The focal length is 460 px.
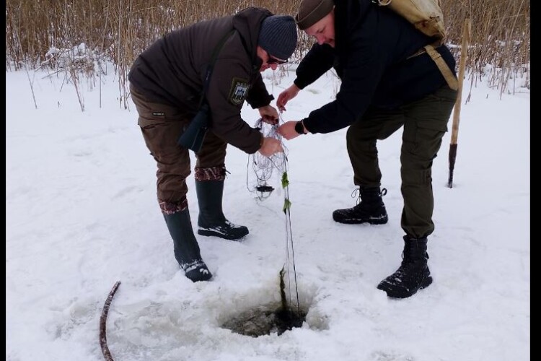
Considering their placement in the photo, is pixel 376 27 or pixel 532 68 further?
pixel 532 68

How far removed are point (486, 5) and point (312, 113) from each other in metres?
5.59

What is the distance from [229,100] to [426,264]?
55.9 inches

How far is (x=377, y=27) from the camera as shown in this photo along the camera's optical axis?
222cm

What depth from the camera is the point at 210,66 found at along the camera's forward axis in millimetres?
2244

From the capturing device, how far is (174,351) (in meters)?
2.15

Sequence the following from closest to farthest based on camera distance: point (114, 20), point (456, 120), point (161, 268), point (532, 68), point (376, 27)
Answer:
point (376, 27) → point (161, 268) → point (456, 120) → point (532, 68) → point (114, 20)

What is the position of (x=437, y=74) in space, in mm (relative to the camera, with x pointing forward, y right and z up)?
(2361, 849, 541)

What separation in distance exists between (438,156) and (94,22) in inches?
213

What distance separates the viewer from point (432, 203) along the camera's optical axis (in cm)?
257

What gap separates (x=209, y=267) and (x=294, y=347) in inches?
33.0

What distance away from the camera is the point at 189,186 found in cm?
385

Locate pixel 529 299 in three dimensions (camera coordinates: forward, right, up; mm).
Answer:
(2416, 1349, -617)

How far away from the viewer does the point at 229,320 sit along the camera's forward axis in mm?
2494

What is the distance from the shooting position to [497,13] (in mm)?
6633

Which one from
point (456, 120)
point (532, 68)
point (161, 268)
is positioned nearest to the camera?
point (161, 268)

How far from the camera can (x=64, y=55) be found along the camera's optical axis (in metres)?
6.80

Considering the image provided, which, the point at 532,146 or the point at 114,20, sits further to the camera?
the point at 114,20

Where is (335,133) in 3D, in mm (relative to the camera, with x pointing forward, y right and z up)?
(5113, 711, 512)

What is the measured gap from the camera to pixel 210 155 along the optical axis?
9.71 ft

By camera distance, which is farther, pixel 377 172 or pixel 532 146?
pixel 532 146

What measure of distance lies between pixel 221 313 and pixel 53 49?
5976 millimetres

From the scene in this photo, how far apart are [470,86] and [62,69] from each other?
592 centimetres
